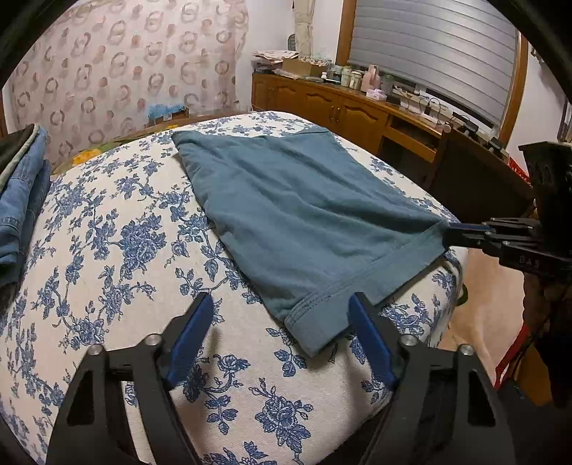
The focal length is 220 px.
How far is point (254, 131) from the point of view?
0.358m

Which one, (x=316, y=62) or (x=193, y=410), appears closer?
(x=193, y=410)

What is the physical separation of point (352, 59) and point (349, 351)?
2.183m

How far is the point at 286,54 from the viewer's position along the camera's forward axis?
5.038ft

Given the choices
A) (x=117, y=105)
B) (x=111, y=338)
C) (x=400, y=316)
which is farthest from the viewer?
(x=117, y=105)

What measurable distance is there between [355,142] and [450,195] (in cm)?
83.4

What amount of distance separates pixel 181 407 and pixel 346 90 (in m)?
1.758

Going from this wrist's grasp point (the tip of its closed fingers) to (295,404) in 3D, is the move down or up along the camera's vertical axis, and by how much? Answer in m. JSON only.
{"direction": "down", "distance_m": 0.060}

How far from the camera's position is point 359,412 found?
100mm

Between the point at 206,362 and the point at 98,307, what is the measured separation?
0.327 ft

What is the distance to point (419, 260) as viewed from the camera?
167mm

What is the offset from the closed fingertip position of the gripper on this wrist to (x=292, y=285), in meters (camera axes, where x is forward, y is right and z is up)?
(0.013, 0.008, 0.006)

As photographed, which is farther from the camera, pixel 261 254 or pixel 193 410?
pixel 261 254

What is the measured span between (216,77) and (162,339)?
2267 millimetres

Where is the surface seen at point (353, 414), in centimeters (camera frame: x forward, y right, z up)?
(9.9, 4.4, -10.5)

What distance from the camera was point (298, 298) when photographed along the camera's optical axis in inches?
5.45

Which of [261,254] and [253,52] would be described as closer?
[261,254]

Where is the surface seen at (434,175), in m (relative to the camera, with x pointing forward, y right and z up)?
(0.688, 0.604, 0.261)

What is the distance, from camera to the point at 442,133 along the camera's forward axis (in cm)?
55.1

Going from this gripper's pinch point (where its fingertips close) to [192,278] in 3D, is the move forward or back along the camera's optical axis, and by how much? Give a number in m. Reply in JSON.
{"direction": "forward", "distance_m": 0.024}

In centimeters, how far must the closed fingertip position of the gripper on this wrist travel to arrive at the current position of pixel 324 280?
3.5

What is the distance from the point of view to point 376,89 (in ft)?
3.741

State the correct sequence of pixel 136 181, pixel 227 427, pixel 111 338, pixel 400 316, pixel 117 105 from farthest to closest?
pixel 117 105, pixel 136 181, pixel 400 316, pixel 111 338, pixel 227 427

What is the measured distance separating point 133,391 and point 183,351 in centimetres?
7.9

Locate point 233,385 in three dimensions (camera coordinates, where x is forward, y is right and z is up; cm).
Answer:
(10.9, -2.8, -8.5)

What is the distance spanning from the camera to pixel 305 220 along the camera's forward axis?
0.623ft

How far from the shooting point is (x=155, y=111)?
146.4cm
